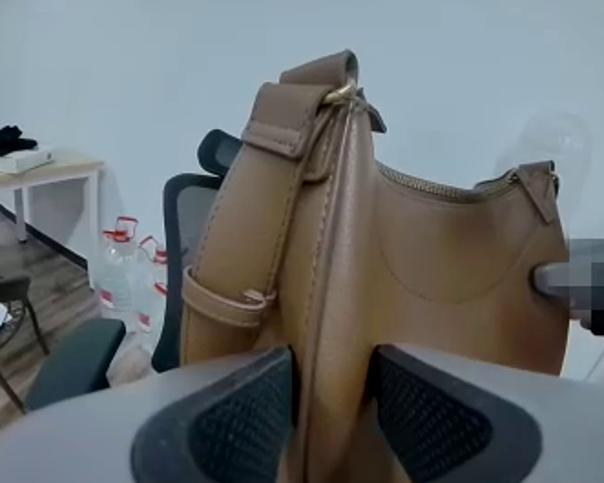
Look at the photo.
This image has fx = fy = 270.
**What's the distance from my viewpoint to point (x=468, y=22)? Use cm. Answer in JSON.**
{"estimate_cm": 68.5}

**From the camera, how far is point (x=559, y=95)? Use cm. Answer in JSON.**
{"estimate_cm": 67.3}

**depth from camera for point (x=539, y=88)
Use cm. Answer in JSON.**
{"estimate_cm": 68.9}

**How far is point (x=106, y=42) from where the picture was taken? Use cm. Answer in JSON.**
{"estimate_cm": 102.3}

